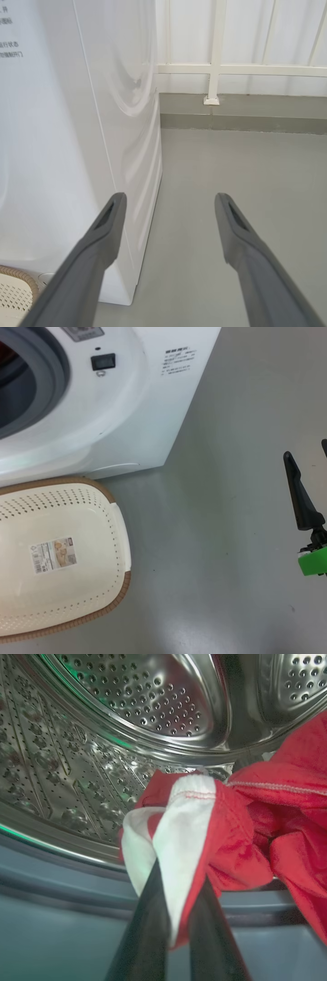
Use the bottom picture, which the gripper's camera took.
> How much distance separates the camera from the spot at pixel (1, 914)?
11.0 cm or so.
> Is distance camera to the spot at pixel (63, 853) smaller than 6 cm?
No
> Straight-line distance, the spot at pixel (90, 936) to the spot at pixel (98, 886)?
About 2.9 cm.
